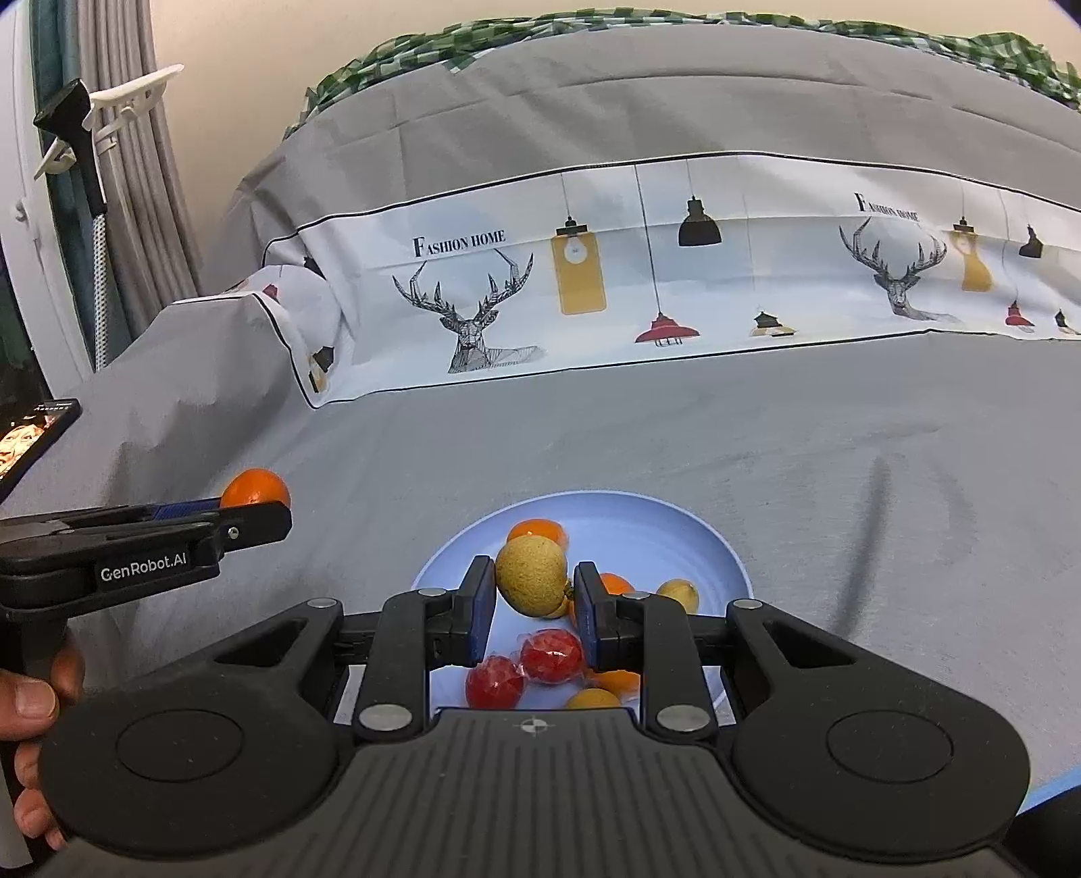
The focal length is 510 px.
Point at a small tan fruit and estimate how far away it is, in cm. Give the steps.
Position in the image: (531, 565)
Edges: (531, 535), (531, 616)
Size in the image = 616 - 535 = 81 px
Actual size: about 2.3 cm
Distance = focal length * actual size / size in the image = 510 * 2.3 / 81 = 14.5 cm
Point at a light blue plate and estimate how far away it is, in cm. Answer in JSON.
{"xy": [640, 537], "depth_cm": 32.8}
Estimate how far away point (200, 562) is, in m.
0.150
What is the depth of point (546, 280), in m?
0.656
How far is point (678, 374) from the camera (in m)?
0.524
